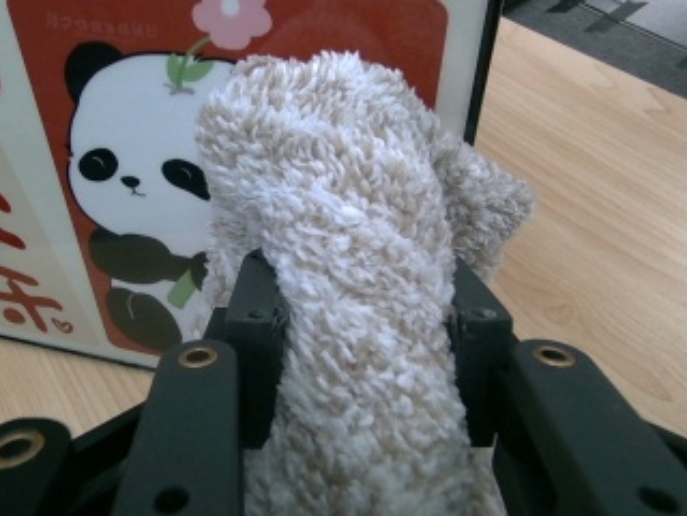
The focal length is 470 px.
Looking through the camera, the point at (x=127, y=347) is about 0.23 metres away.
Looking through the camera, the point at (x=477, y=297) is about 0.08 metres away.
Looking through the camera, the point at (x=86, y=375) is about 0.25 metres away.
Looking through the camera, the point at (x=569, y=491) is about 0.05 metres away.
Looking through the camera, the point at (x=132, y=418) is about 0.07 metres away.
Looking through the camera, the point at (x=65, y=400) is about 0.24 metres away.
